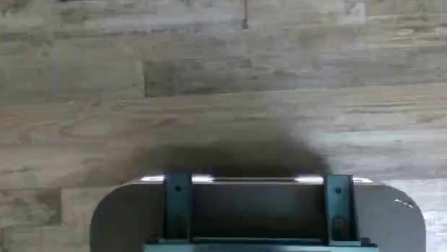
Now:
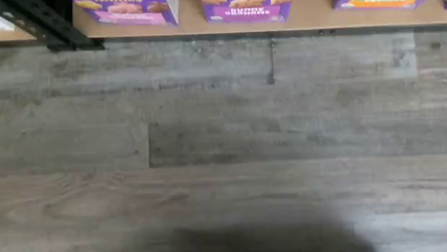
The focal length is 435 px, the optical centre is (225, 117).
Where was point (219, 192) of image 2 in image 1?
[202, 117]
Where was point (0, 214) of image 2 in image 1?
[24, 135]
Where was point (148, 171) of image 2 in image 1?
[144, 100]
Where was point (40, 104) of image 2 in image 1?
[52, 44]
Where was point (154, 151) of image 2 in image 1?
[149, 84]
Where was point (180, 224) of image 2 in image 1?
[170, 142]
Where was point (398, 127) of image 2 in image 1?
[347, 64]
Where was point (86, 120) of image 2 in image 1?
[92, 58]
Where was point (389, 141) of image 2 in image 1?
[339, 75]
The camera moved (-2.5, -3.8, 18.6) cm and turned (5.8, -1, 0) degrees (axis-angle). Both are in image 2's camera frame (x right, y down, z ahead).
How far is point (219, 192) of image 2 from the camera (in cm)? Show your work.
In image 1: (202, 117)
Lens distortion: small
Without the rotation = (202, 117) rotated by (-5.8, 1, 0) degrees = (210, 161)
Shift in y = 161 - 192 = -31 px
Pixels from centre = 161 - 117 = 44 px
Depth = (focal length * move down - pixels from centre * move ahead) / shift = (435 * (-3.8) - 44 * 18.6) / (-31) = (-1653 - 818.4) / (-31) = -2471.4 / (-31) = 79.7 cm
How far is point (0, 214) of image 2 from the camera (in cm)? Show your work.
In image 1: (24, 135)
Lens distortion: small
Without the rotation = (24, 135) rotated by (-5.8, 1, 0) degrees = (31, 179)
Shift in y = 179 - 214 = -35 px
Pixels from centre = 179 - 117 = 62 px
Depth = (focal length * move down - pixels from centre * move ahead) / shift = (435 * (-3.8) - 62 * 18.6) / (-35) = (-1653 - 1153.2) / (-35) = -2806.2 / (-35) = 80.2 cm
